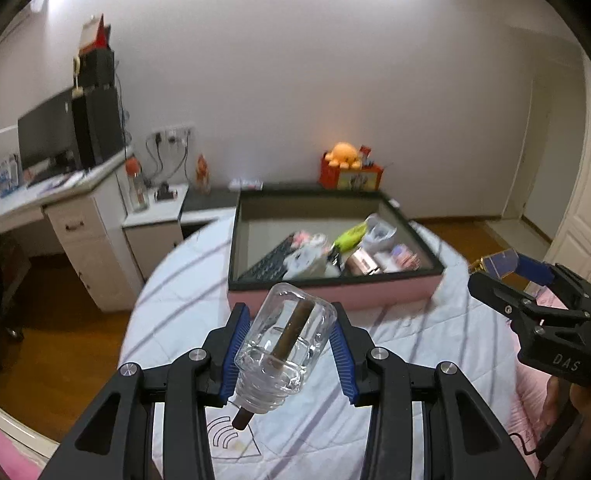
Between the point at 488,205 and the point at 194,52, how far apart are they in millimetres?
3113

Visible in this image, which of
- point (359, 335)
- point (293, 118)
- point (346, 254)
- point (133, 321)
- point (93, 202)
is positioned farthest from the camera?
point (293, 118)

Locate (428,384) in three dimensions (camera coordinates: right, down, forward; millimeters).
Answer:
(46, 48, 61)

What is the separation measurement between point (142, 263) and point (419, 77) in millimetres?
2051

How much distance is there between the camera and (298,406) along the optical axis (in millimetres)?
178

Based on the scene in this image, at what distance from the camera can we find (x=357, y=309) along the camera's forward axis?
0.917 ft

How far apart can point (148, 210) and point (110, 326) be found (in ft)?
2.114

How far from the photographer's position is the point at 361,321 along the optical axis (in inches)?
10.44

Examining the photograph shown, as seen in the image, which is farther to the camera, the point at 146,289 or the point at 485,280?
the point at 146,289

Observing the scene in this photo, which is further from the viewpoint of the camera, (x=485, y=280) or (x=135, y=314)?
(x=135, y=314)

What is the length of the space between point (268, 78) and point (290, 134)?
35.3cm

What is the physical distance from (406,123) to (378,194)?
130.9cm

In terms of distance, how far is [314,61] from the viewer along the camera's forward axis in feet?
3.388

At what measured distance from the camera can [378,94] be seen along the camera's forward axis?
47.94 inches

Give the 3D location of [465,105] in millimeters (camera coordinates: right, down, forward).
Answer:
(1407, -1119, 1354)

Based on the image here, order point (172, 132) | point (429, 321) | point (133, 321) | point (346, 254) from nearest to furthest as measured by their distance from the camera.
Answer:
1. point (133, 321)
2. point (429, 321)
3. point (346, 254)
4. point (172, 132)

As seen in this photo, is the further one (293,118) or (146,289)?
(293,118)

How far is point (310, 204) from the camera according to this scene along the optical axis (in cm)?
44.1

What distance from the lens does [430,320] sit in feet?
0.870

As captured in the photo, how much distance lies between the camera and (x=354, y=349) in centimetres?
8.0

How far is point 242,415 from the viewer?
0.263ft

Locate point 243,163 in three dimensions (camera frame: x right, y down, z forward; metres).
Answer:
(-0.290, -0.438, 1.282)

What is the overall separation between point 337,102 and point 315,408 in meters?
1.413
